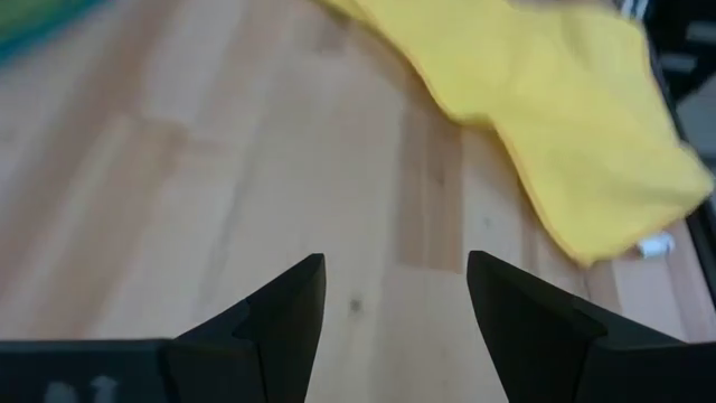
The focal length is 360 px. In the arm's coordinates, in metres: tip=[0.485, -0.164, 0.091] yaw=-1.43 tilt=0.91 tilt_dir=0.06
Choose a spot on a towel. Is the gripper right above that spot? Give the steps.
Towel: pixel (537, 100)
Where the gripper would land: (365, 331)
Offset right in the image ≈ 0.125 m
Offset up in the image ≈ 0.162 m
Image right, in the arm's axes = (cos(yaw), sin(yaw)) = (cos(-1.43), sin(-1.43)) = (0.140, -0.990)
Image up, in the arm's axes = (-sin(yaw), cos(yaw)) = (0.990, 0.140)
Move = offset right · image right + offset up · image up = 0.125 · (0.140, -0.990) + 0.162 · (0.990, 0.140) = (0.178, -0.101) m
Goal = tip + move = (0.485, -0.164) + (0.178, -0.101) = (0.663, -0.265) m
Length of the move = √(0.178² + (-0.101)²) = 0.205 m
Lined up (within 0.02 m)? 0.205 ≥ 0.02, so no
